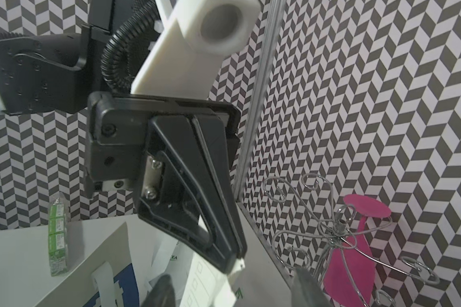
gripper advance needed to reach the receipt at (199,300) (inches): 1.1
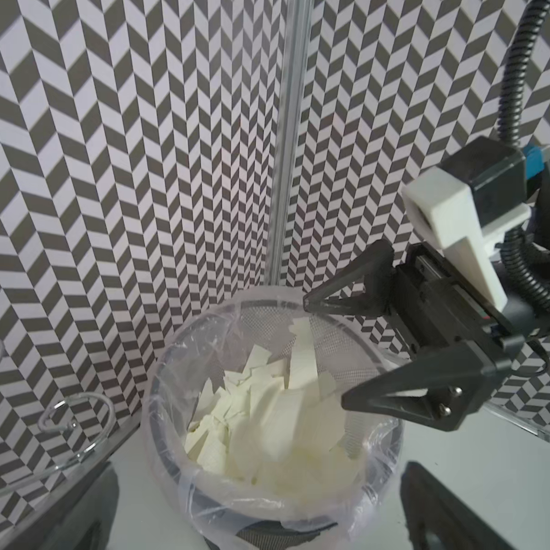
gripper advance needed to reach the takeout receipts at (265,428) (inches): 7.6
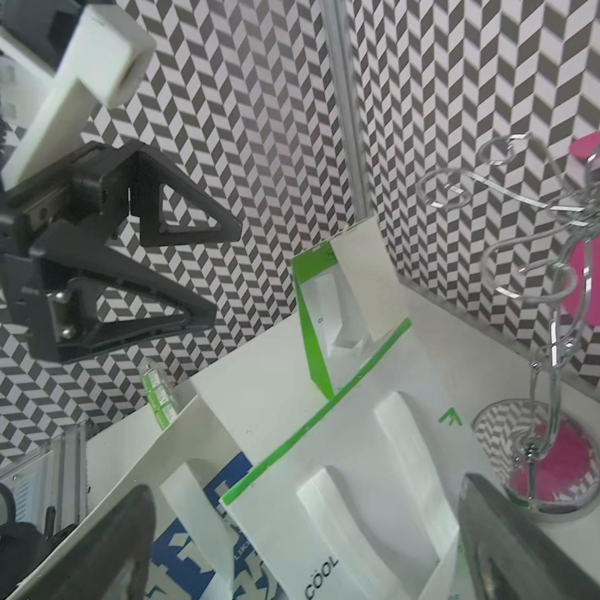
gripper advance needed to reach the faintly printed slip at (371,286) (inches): 14.5
